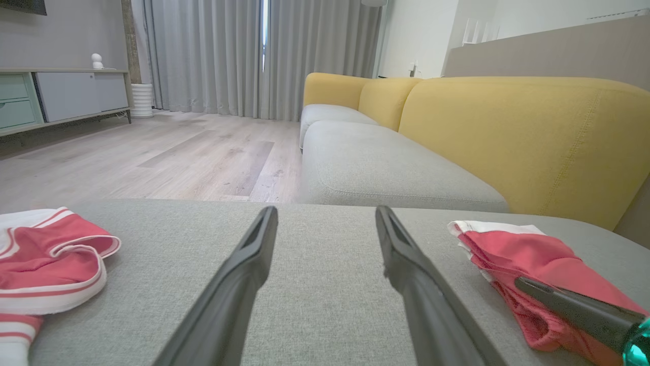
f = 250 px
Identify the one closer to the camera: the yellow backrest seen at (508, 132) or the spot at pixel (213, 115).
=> Going with the yellow backrest seen at (508, 132).
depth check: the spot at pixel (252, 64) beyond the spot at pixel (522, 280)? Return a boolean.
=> True
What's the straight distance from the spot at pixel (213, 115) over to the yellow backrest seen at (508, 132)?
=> They're about 11.4 ft apart.
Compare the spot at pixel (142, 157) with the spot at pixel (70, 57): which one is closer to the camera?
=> The closer one is the spot at pixel (142, 157).
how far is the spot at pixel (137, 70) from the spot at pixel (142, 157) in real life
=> The distance is about 5.7 ft.
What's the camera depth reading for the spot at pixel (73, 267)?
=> Its depth is about 0.7 ft.
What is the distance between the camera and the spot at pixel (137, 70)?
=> 8.6 ft or so.
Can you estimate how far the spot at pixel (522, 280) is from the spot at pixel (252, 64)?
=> I get 12.3 ft.
